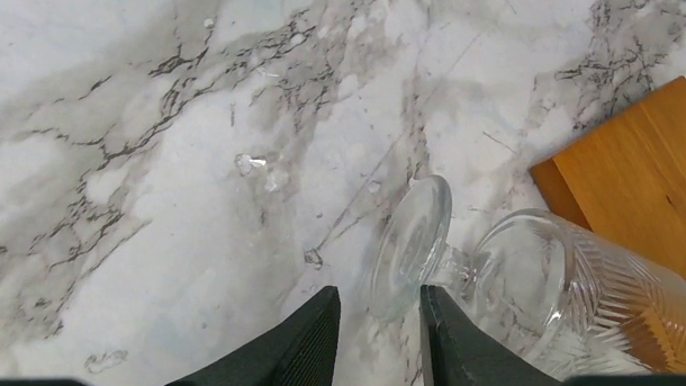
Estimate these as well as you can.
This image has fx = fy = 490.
Moving straight along its axis, the tool tip reaches the level of the marble at <131, 77> after 8.1 cm.
The sideways correction needed to align the end effector with the marble at <131, 77> is 9.4 cm left.
